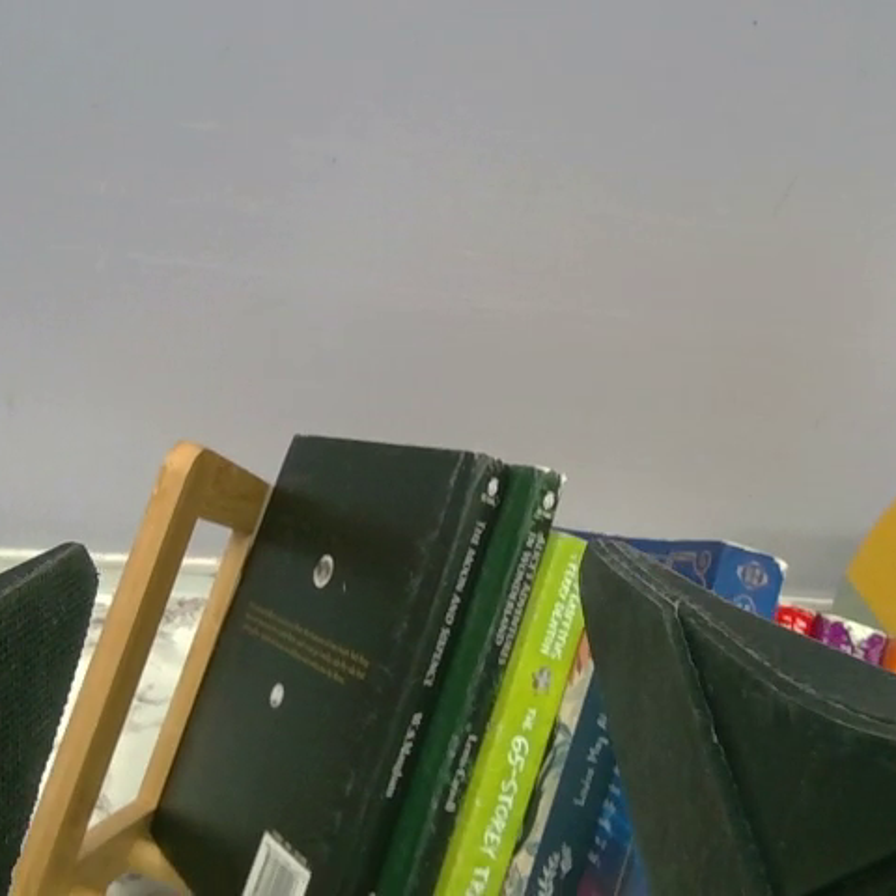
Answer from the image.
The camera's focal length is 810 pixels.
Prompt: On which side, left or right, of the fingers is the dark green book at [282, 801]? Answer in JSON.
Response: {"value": "left"}

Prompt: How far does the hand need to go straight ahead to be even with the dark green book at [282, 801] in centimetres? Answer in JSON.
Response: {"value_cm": 2.1}

